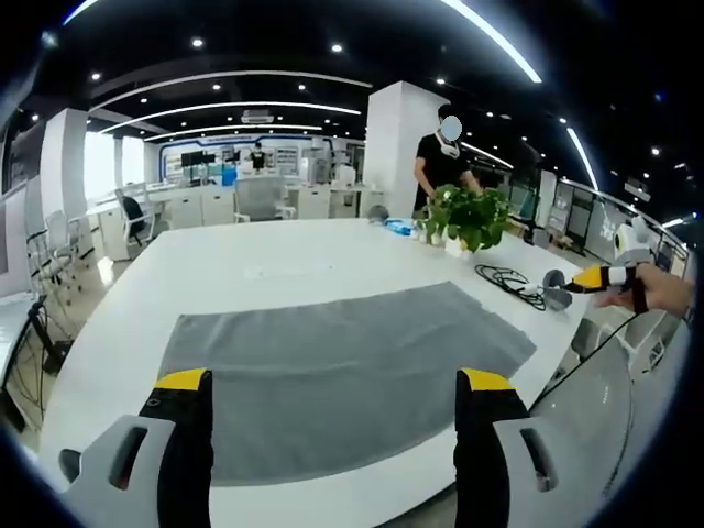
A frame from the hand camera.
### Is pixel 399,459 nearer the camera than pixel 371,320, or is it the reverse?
Pixel 399,459 is in front.

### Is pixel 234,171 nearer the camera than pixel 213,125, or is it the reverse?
Pixel 234,171 is in front.

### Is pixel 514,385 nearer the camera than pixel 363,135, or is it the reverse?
Pixel 514,385 is in front.

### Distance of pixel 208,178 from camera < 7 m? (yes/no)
yes

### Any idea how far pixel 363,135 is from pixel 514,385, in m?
Close to 6.62 m.

